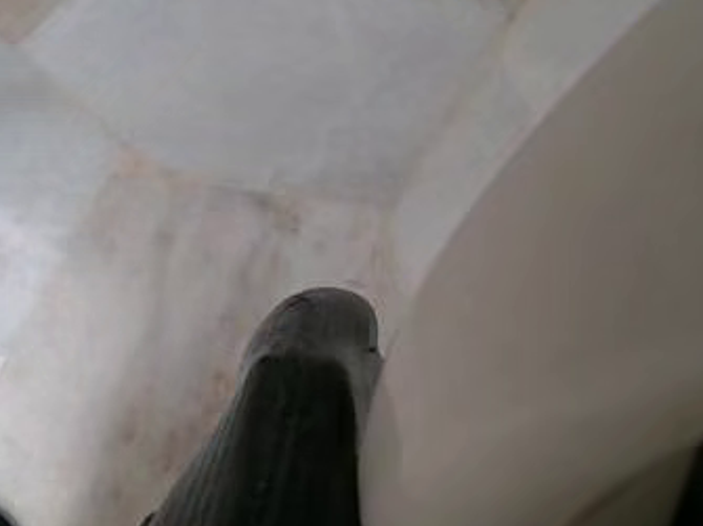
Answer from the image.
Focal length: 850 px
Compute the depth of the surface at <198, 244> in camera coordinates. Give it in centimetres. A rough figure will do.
Looks like 68 cm.
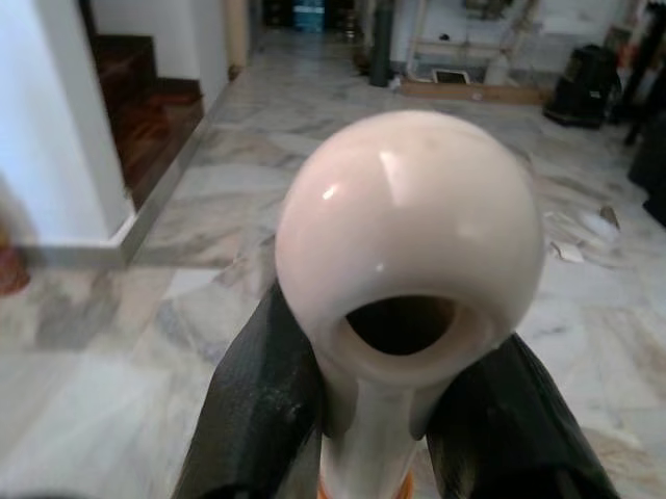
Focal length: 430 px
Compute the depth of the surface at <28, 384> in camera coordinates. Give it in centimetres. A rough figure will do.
Looks like 91 cm.
